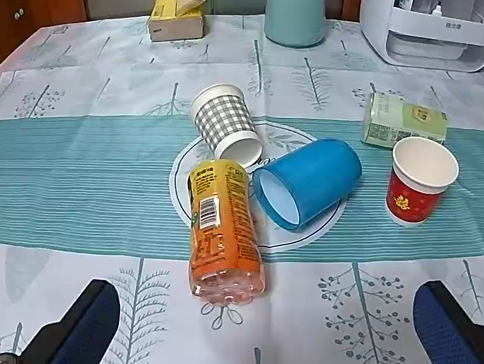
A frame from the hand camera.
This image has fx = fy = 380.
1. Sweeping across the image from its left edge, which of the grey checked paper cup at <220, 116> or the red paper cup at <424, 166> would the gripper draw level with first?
the grey checked paper cup
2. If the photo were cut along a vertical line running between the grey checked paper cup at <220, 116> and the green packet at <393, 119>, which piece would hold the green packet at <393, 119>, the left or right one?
right
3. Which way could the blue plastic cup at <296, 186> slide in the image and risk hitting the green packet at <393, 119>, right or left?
right
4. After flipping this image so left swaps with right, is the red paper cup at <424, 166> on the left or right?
left
